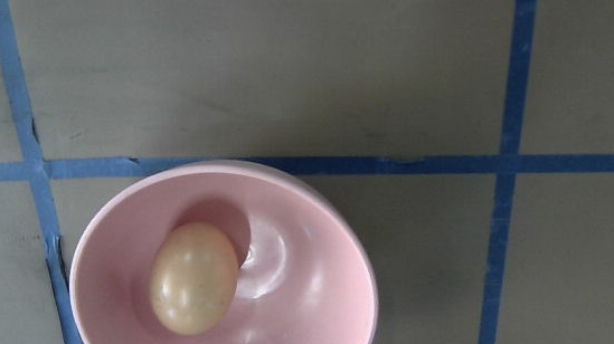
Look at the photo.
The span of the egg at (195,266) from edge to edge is 43 mm.
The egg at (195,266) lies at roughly 248 mm from the camera.
